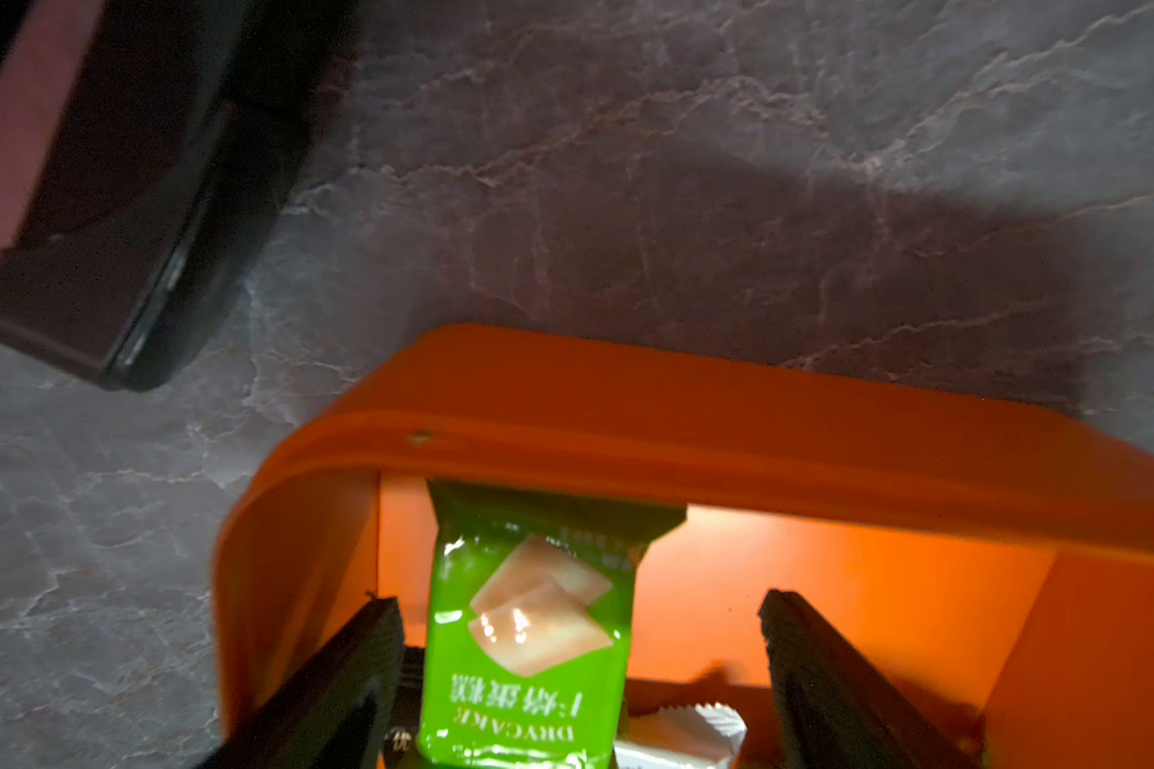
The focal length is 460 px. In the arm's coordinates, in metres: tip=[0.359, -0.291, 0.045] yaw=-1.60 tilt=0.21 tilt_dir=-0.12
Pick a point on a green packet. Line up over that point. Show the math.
Green packet: pixel (528, 645)
Spot straight below the gripper: (584, 617)
Error right in the image ≈ -0.011 m
Error up in the image ≈ -0.003 m
Image right, in the arm's axes = (cos(yaw), sin(yaw)) = (cos(-1.60), sin(-1.60)) = (-0.029, -1.000)
Image up, in the arm's axes = (-sin(yaw), cos(yaw)) = (1.000, -0.029)
Move = error right * image right + error up * image up = -0.011 * (-0.029, -1.000) + (-0.003) * (1.000, -0.029) = (-0.003, 0.011) m
New position = tip + move = (0.359, -0.291) + (-0.003, 0.011) = (0.356, -0.280) m
Distance to move = sqrt((-0.003)^2 + 0.011^2) = 0.011 m
Already lined up (within 0.02 m)? 0.011 < 0.02, so yes
